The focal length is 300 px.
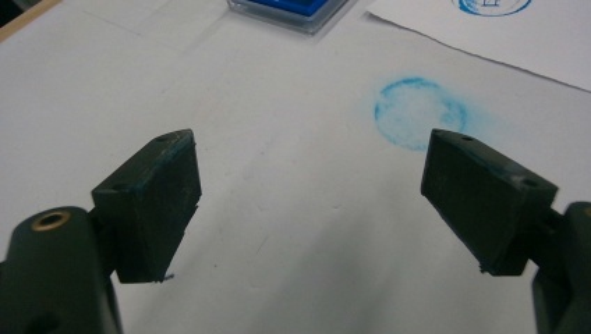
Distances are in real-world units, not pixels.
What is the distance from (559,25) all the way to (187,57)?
0.781ft

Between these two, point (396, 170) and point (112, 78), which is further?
point (112, 78)

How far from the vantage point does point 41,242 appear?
6.0cm

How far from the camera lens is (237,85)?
20.0cm

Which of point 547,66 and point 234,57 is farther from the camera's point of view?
point 234,57

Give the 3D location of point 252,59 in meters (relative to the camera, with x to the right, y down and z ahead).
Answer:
(-0.030, -0.076, 0.211)

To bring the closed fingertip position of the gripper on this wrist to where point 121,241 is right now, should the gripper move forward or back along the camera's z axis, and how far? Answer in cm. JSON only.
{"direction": "back", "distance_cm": 3.8}

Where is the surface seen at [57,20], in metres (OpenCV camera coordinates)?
(-0.243, -0.151, 0.307)

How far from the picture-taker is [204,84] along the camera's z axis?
20.7 centimetres

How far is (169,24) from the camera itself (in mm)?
258

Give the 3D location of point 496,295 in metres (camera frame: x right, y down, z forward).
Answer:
(0.075, 0.048, 0.112)

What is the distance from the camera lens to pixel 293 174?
156 millimetres

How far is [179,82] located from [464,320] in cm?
21.3

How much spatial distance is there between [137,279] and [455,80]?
0.175 m

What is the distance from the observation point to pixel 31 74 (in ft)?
0.856

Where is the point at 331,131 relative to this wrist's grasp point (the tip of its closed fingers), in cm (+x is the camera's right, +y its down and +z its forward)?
(1.5, -1.5, 5.8)

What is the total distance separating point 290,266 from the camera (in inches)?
5.21

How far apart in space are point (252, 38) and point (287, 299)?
183 mm

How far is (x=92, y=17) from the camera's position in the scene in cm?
29.4

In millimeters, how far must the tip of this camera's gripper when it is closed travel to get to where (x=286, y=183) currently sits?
49

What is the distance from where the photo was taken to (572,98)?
14.7 centimetres

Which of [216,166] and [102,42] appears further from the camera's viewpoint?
[102,42]

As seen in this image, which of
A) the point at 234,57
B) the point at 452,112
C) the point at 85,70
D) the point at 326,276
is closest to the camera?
the point at 326,276

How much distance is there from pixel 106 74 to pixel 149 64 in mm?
38

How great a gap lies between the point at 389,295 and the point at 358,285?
12 millimetres

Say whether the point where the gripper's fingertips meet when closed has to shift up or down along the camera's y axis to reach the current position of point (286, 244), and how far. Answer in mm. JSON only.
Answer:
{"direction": "down", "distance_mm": 40}

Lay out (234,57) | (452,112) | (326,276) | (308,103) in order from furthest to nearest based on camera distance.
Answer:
(234,57)
(308,103)
(452,112)
(326,276)
